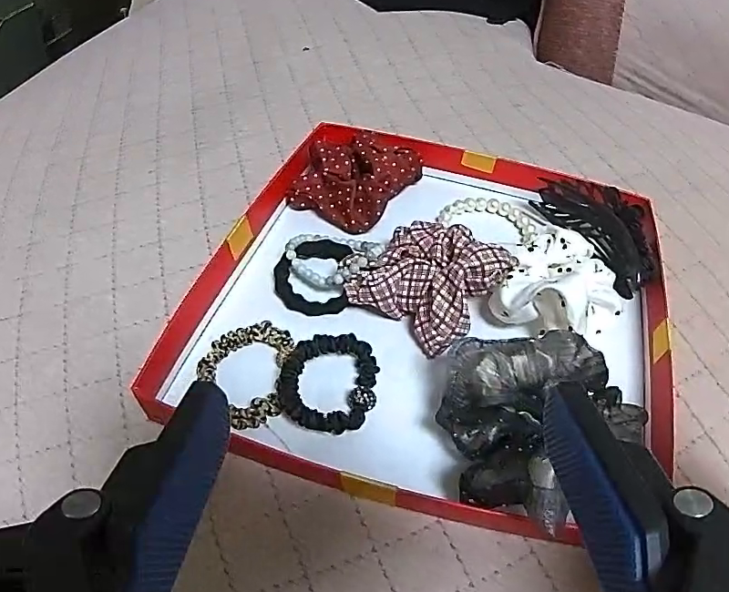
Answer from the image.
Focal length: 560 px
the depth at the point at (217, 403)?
~10.7 centimeters
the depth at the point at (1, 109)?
~51.6 centimeters
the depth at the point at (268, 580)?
~22.4 centimeters
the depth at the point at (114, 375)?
~29.3 centimeters
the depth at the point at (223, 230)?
~37.7 centimeters
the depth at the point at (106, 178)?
~41.8 centimeters
